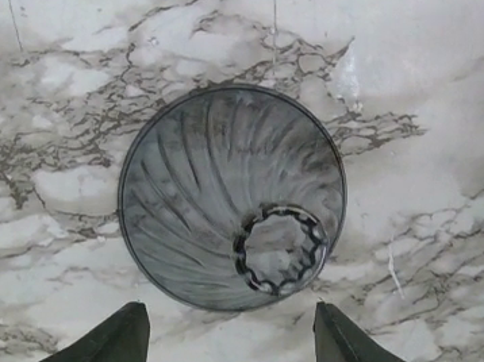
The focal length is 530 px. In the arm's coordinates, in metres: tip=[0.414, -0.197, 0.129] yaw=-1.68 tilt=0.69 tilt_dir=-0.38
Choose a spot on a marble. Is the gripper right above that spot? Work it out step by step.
Marble: at (0, 56)
Where the gripper would land: (193, 240)
Offset right in the picture ~ -0.077 m
Offset up in the picture ~ 0.082 m
Picture right, in the arm's axes = (cos(yaw), sin(yaw)) = (cos(-1.68), sin(-1.68)) = (-0.109, -0.994)
Picture up, in the arm's axes = (-sin(yaw), cos(yaw)) = (0.994, -0.109)
Move = offset right * picture right + offset up * picture up = -0.077 * (-0.109, -0.994) + 0.082 * (0.994, -0.109) = (0.090, 0.068) m
Goal = tip + move = (0.414, -0.197) + (0.090, 0.068) = (0.504, -0.129) m
Distance to move = sqrt(0.090**2 + 0.068**2) = 0.113 m
Lined up (within 0.02 m)? 0.113 >= 0.02, so no
